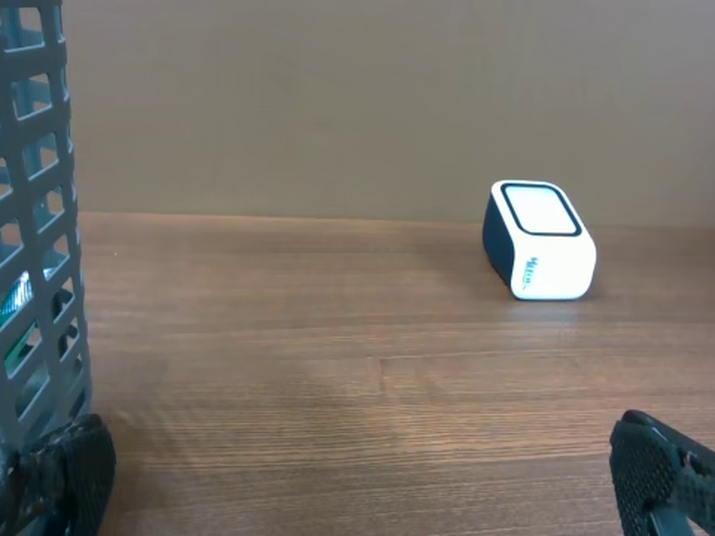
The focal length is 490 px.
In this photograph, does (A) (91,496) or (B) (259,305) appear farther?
(B) (259,305)

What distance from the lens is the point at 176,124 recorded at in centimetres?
56.5

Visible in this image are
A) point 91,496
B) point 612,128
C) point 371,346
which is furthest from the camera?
point 612,128

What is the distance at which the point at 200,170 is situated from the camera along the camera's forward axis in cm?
59.5

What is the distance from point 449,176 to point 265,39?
274 mm

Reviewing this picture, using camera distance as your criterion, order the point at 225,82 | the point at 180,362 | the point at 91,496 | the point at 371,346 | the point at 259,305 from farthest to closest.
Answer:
the point at 225,82 > the point at 259,305 > the point at 371,346 > the point at 180,362 > the point at 91,496

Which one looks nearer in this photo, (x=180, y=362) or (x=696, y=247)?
(x=180, y=362)

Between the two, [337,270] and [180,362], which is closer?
[180,362]

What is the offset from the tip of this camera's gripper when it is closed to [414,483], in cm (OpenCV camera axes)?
(3.4, 9.8, 19.9)

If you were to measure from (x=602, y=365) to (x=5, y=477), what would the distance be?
0.43m

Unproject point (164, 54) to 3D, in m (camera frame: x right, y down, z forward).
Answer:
(-0.210, -0.233, 0.527)

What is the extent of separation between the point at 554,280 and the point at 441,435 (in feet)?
0.76

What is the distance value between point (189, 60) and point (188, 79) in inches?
0.82

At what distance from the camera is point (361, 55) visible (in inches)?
21.46

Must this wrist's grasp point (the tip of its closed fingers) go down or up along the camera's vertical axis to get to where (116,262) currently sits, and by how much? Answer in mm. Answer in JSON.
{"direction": "up", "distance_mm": 39}

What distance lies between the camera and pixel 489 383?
378 mm

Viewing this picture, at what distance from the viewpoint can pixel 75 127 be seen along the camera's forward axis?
1.829 feet

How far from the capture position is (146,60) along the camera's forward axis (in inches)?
20.81

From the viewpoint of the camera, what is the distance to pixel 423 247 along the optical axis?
1.913 ft

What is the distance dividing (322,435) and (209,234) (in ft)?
1.09

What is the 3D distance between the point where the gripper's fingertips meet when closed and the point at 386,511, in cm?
21.0

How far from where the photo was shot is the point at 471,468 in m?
0.31

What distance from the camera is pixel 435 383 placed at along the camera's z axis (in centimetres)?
37.4

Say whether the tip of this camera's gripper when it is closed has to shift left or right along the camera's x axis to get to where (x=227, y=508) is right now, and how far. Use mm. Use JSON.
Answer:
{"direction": "left", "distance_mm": 74}

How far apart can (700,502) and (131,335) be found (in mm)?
409

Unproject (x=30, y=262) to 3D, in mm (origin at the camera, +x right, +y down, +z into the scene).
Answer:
(-135, -2, 200)

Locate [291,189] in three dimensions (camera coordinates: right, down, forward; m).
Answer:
(-0.084, -0.100, 0.619)
